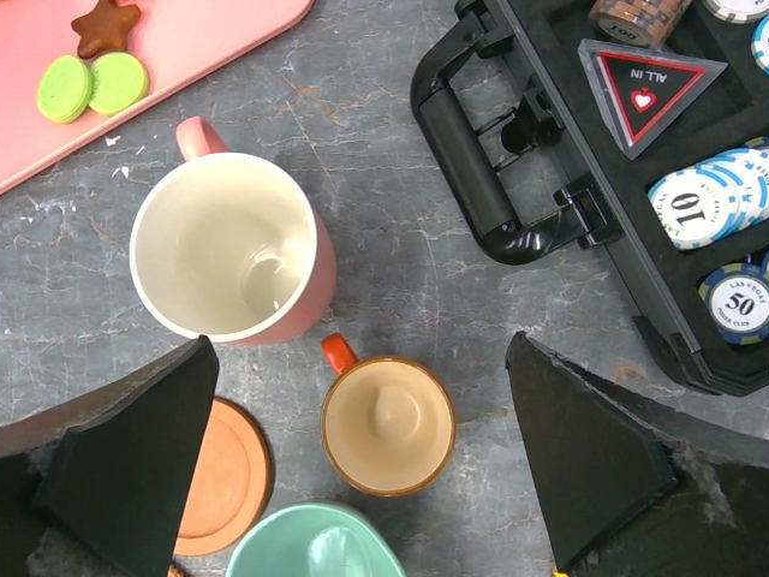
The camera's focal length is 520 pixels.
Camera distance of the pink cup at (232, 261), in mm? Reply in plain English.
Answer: The distance from the camera to the pink cup at (232, 261) is 301 millimetres.
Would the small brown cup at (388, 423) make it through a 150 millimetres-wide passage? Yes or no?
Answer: Yes.
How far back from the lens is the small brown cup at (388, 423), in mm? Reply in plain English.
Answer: The distance from the camera to the small brown cup at (388, 423) comes out to 293 millimetres.
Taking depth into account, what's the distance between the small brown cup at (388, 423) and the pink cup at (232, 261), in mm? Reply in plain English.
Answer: In the real scene, the small brown cup at (388, 423) and the pink cup at (232, 261) are separated by 129 millimetres, point to point.
